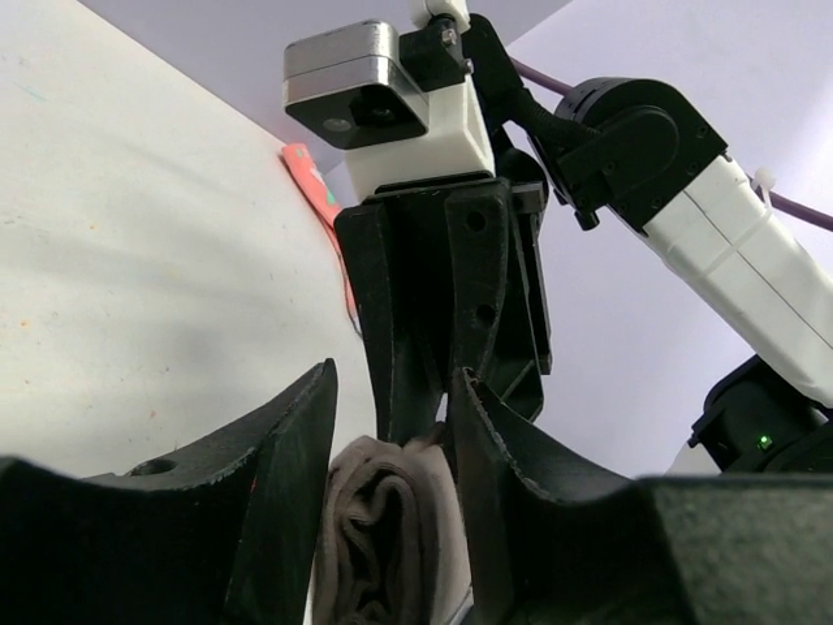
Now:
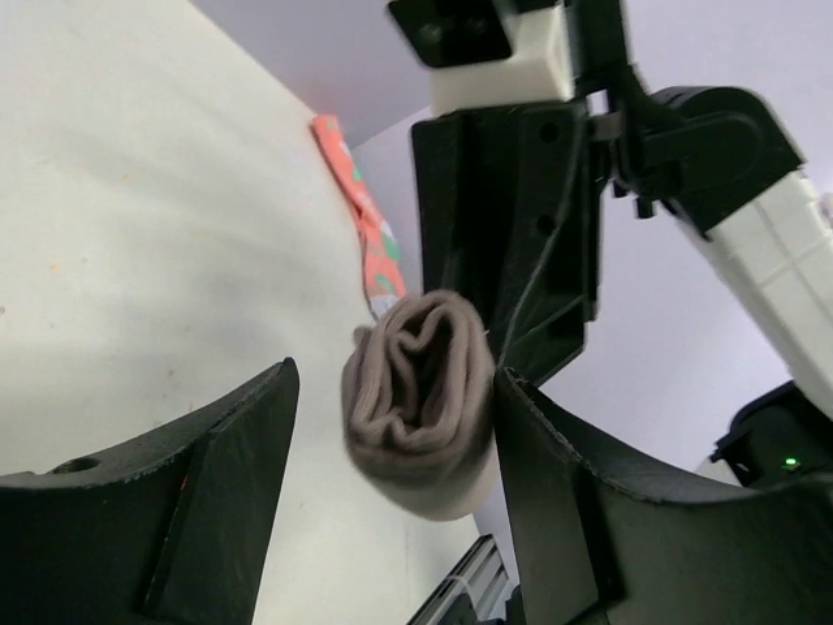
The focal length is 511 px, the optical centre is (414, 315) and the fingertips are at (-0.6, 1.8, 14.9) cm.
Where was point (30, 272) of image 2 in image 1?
[0, 331]
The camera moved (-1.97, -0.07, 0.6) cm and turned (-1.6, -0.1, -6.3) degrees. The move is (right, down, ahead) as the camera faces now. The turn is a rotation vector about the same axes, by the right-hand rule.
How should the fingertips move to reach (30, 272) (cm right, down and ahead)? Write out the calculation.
Match in image 1: (0, 331)
Lens distortion: small
With the camera's turn undone = (0, 331) rotated by (1.6, 0.1, 6.3) degrees = (3, 271)
Disparity in x = 3 - 30 = -27 px
Pixels from centre = 3 - 414 = -411 px
Depth = (focal length * move right - pixels from centre * move ahead) / disparity = (511 * (-1.97) - (-411) * 0.6) / (-27) = (-1006.67 - (-246.6)) / (-27) = -760.07 / (-27) = 28.2 cm
Right of the camera ~ -21.5 cm
Down from the camera ~ -2.4 cm
From the fingertips = (right, down, depth) - fingertips = (-21.5, -2.4, 28.2) - (-0.6, 1.8, 14.9) = (-20.9, -4.2, 13.3) cm
Would the fingertips close on that exact spot? no
